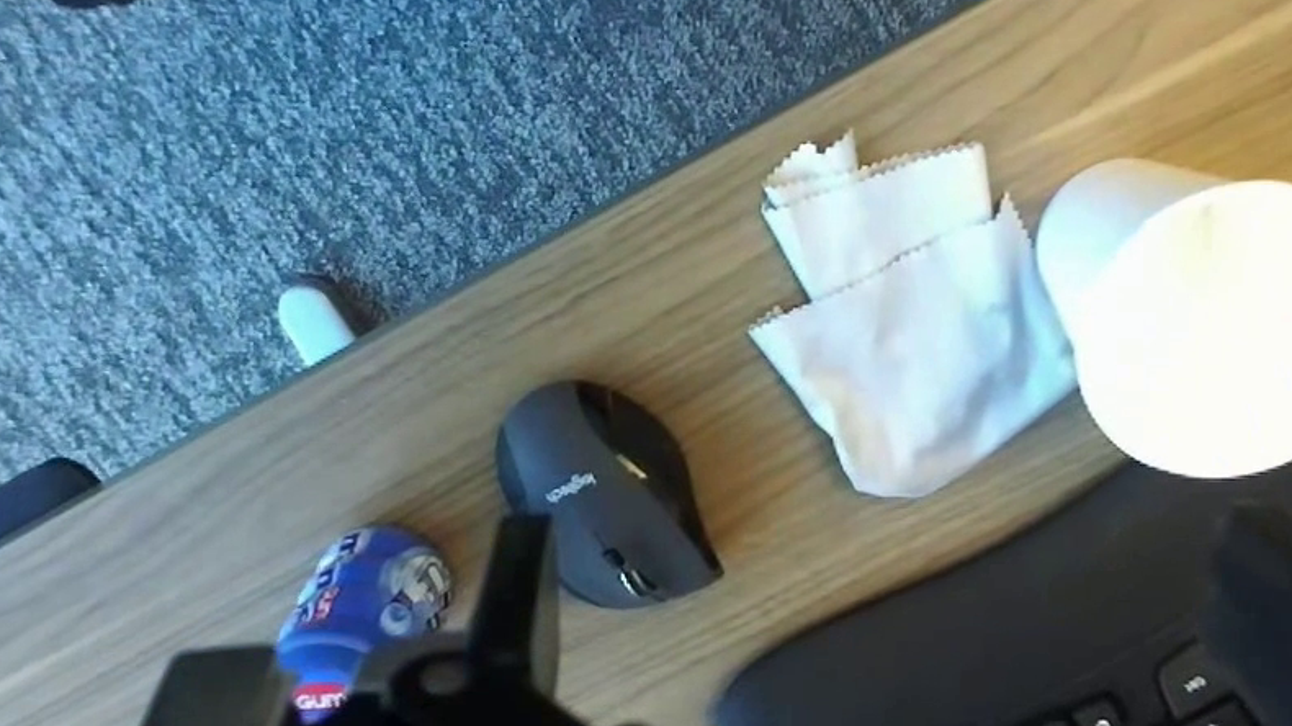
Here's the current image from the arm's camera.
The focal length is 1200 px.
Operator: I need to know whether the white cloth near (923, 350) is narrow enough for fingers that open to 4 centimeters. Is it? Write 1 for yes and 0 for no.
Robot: 0
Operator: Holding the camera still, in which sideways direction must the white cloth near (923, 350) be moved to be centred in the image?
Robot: left
